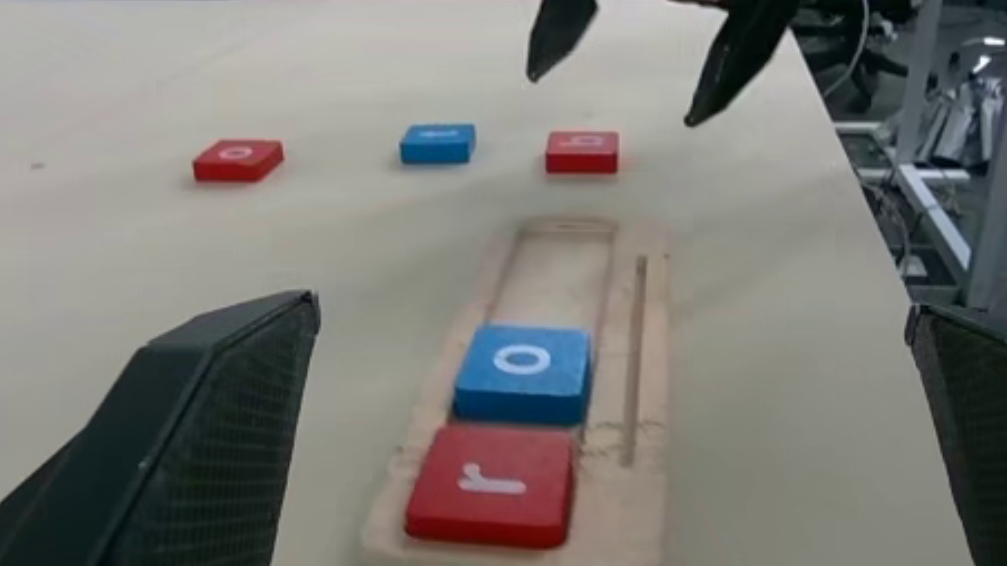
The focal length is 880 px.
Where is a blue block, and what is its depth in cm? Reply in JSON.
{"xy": [522, 373], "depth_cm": 21.8}
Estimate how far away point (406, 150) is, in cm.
38.8
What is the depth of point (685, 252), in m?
0.306
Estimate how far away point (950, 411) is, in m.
0.093
